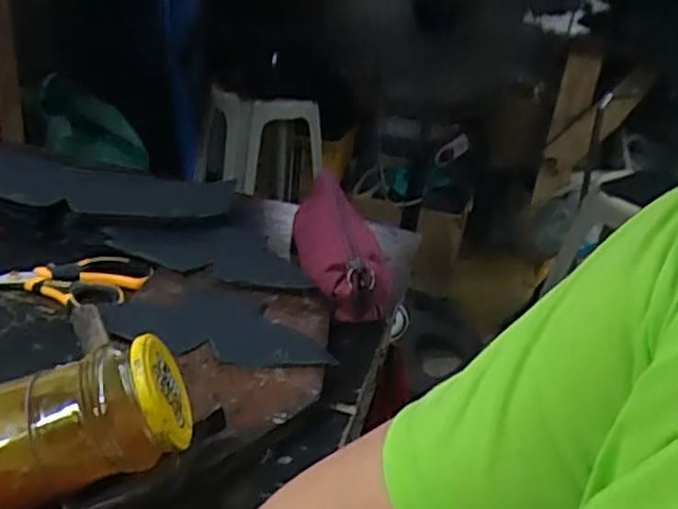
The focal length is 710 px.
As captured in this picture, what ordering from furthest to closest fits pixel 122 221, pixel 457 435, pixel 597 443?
pixel 122 221, pixel 457 435, pixel 597 443

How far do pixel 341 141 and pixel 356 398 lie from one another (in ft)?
4.792

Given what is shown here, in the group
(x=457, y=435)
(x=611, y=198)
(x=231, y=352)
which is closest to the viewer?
(x=457, y=435)

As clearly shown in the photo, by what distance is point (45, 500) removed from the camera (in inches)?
16.24

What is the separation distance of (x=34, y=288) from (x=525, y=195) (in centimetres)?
151.5

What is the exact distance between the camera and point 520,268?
74.01 inches

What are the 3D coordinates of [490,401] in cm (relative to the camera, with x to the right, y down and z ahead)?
(5.8, 5.7, 27.4)

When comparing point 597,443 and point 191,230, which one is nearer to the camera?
point 597,443

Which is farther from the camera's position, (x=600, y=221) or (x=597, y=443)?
(x=600, y=221)

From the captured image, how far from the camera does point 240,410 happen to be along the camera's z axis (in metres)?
0.510

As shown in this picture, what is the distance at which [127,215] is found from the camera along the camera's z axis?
0.708m

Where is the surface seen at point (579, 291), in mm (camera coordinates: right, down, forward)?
(90, 14, 267)

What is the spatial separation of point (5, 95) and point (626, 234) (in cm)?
249.5

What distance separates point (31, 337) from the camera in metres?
0.601

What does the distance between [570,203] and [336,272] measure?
1363 millimetres

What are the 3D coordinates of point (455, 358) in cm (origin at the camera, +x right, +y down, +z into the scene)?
(28.2, 25.3, 173.4)

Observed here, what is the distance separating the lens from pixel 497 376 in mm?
279

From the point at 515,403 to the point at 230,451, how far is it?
267mm

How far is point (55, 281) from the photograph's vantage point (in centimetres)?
65.1

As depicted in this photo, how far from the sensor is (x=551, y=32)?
1.545 m

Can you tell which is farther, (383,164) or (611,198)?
(383,164)

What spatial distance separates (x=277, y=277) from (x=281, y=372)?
126 millimetres

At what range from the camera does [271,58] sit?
1.364m
